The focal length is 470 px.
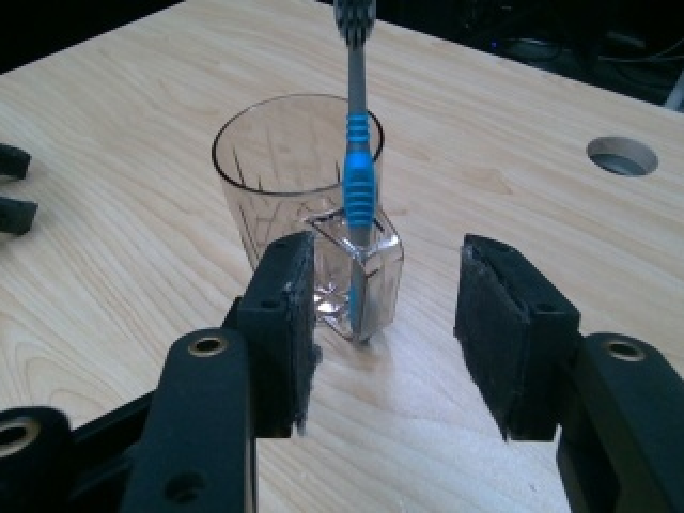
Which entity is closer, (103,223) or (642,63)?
(103,223)

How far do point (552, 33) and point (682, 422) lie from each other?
216.5 cm

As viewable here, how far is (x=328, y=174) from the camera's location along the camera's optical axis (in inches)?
10.60

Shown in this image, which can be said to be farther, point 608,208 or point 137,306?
point 608,208

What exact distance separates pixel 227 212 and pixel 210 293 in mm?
71

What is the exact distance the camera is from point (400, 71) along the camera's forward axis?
447 mm

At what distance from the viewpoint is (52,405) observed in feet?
0.790

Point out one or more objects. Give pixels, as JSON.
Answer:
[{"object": "glass", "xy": [298, 178]}]

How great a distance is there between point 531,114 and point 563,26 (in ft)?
5.437

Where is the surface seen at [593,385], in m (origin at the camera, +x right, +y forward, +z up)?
(0.035, 0.065, -0.018)

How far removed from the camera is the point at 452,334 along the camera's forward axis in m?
0.253

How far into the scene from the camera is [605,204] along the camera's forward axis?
1.031 feet

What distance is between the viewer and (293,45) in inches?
19.48

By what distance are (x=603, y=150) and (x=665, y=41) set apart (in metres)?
1.865

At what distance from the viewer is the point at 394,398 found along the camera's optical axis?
23.2cm

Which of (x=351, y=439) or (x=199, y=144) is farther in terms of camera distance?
(x=199, y=144)

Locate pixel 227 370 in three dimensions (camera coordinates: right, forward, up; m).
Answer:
(-0.016, 0.065, -0.016)

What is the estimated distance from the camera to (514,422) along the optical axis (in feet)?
0.259
